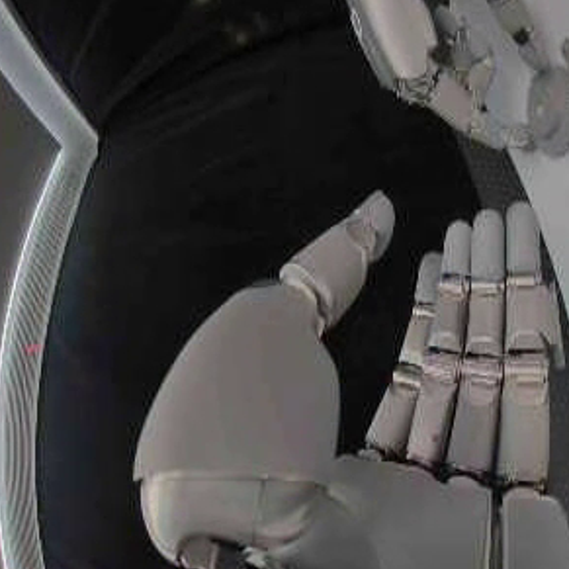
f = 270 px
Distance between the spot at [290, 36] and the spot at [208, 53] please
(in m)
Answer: 0.47
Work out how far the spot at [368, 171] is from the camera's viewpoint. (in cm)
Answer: 77
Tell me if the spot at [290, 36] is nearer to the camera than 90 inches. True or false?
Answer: true
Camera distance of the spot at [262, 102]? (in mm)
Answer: 1104
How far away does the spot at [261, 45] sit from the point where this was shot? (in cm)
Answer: 134
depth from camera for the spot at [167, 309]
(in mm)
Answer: 830
